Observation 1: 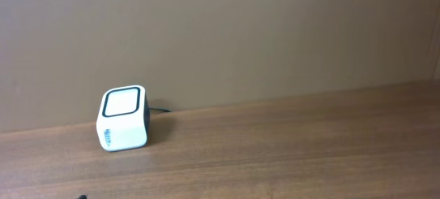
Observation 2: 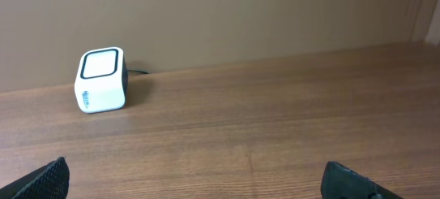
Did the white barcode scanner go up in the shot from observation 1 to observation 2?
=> yes
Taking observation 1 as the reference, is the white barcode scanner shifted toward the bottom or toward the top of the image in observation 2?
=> toward the top
